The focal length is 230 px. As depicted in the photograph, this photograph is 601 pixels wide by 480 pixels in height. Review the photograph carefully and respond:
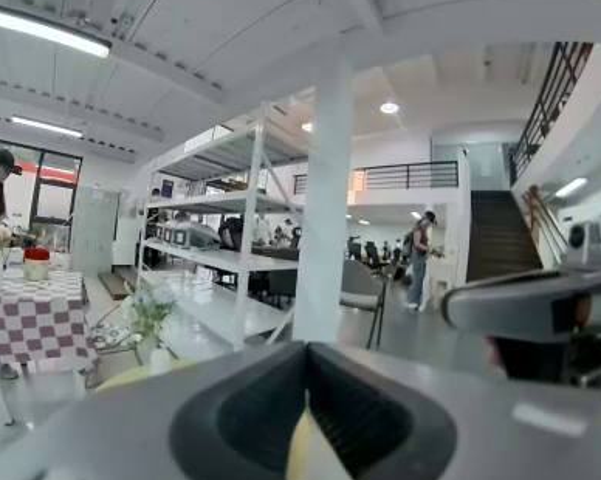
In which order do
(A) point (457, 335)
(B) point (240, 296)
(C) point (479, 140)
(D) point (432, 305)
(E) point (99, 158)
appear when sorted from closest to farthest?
(B) point (240, 296), (A) point (457, 335), (D) point (432, 305), (E) point (99, 158), (C) point (479, 140)

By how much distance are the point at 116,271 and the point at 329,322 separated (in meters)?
5.006

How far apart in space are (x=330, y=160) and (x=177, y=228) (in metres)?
1.529

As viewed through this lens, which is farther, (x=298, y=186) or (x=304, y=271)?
(x=298, y=186)

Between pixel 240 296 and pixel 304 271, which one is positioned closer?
pixel 240 296

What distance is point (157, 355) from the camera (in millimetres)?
582

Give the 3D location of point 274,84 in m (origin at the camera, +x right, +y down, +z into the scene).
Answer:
(-0.242, -1.464, 1.929)

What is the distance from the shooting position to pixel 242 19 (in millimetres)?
1398

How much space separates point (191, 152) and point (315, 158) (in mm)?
1081

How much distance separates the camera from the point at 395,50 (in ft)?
4.328

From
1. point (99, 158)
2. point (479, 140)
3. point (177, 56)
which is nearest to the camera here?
point (177, 56)

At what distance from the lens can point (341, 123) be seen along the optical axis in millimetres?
1524

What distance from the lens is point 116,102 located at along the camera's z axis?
100.11 inches

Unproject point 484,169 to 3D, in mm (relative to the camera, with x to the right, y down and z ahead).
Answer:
(6004, -2240, 6283)

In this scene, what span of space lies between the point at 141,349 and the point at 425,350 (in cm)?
267.3

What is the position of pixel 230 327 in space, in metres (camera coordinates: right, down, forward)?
(-0.451, 0.567, 1.432)

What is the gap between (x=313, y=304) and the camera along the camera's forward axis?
1.518 meters

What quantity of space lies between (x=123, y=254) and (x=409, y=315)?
5.695m

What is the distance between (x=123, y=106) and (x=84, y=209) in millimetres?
2548

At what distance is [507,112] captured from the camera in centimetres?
482.2

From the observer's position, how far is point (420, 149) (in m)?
6.767

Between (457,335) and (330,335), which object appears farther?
(457,335)

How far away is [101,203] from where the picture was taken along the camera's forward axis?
404.7 cm
